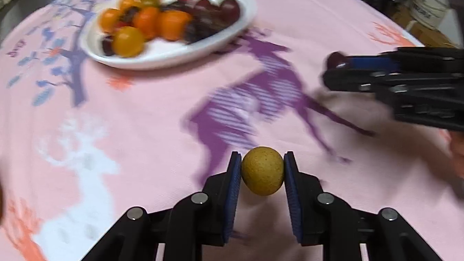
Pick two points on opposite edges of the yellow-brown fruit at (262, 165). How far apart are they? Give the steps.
Physical span ~ 2.7 cm
Edges: (262, 146), (262, 196)
Apparent span = 196 - 146 = 50 px
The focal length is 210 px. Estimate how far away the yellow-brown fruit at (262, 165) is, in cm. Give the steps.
Distance = focal length * physical span / apparent span = 210 * 2.7 / 50 = 11.3 cm
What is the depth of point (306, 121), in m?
0.202
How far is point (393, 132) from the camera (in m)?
0.204
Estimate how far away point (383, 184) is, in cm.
16.5
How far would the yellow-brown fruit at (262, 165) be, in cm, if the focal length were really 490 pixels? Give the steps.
Distance = focal length * physical span / apparent span = 490 * 2.7 / 50 = 26.5 cm
